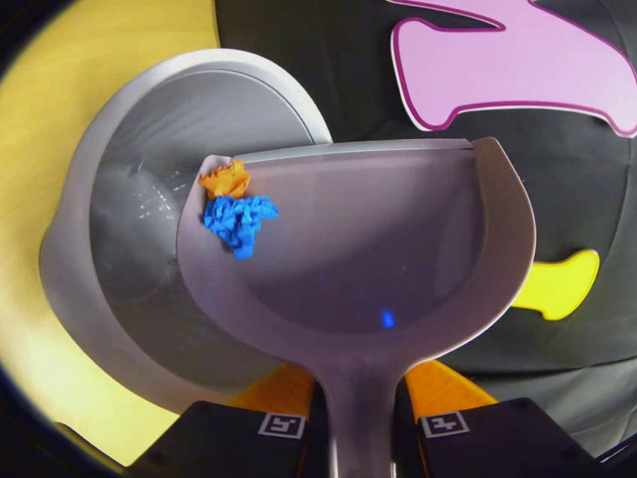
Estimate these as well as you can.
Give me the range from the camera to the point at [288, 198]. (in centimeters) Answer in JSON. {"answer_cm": 16.8}
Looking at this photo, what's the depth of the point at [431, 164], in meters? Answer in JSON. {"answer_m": 0.154}
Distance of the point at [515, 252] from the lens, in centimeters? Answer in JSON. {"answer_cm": 11.2}
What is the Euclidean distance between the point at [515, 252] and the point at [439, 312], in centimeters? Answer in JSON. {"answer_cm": 5.5}
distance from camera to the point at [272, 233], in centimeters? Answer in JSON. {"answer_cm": 16.6}
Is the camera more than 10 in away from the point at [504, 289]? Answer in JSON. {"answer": false}
